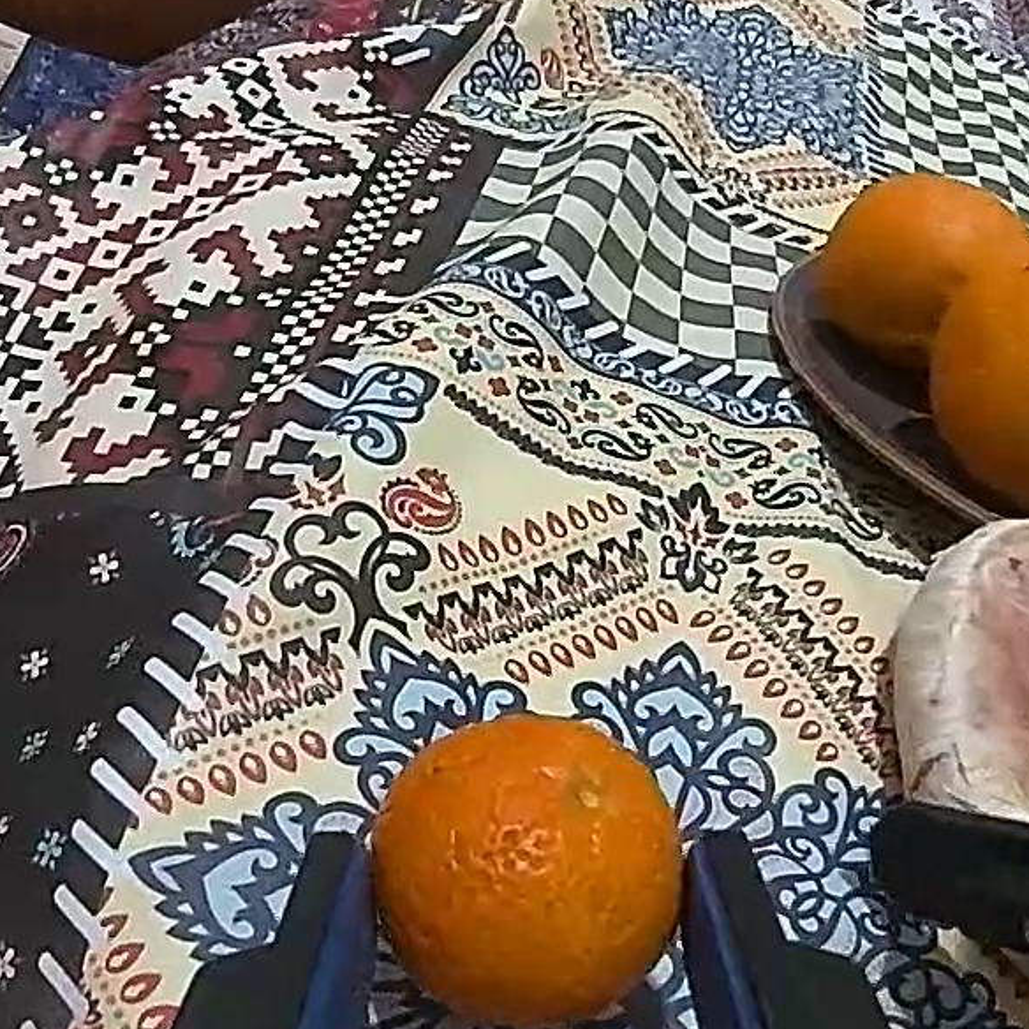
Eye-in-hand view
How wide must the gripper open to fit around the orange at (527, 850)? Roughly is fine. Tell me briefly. roughly 34 millimeters
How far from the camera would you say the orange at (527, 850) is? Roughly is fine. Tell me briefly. 110 millimeters, roughly.
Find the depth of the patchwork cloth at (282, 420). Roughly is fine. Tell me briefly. About 205 millimeters from the camera.
